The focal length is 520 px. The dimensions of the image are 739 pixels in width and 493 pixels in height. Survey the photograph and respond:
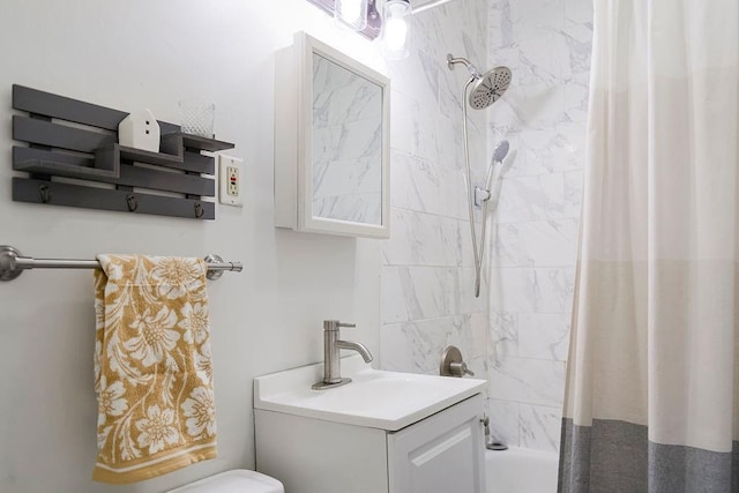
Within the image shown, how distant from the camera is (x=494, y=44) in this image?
9.14 feet

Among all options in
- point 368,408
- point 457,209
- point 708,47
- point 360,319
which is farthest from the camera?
point 457,209

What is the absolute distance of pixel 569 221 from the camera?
99.3 inches

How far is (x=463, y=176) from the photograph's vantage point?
2.53 meters

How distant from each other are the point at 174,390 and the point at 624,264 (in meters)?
1.03

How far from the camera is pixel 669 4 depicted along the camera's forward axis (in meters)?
1.16

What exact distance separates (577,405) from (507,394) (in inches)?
58.7

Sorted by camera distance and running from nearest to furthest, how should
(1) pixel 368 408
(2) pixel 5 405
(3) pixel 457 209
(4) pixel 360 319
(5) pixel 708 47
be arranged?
(2) pixel 5 405 < (5) pixel 708 47 < (1) pixel 368 408 < (4) pixel 360 319 < (3) pixel 457 209

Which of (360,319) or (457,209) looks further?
(457,209)

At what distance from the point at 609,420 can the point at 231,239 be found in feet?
3.35

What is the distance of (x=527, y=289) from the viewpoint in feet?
8.62

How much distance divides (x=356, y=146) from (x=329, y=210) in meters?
0.28

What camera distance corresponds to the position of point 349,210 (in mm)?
1652

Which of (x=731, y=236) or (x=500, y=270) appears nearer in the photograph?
(x=731, y=236)

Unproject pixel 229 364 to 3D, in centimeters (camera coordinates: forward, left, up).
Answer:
(134, 36, -30)

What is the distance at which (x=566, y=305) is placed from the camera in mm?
2504

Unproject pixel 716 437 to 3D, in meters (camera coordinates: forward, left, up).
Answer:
(1.05, -0.70, -0.39)

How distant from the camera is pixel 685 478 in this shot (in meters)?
1.10

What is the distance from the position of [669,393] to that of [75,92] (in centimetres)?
137

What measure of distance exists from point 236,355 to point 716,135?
1.22 metres

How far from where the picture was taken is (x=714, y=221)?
42.7 inches

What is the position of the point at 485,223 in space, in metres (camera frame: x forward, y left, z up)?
(2.73, -0.61, 0.12)

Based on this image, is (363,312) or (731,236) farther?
(363,312)
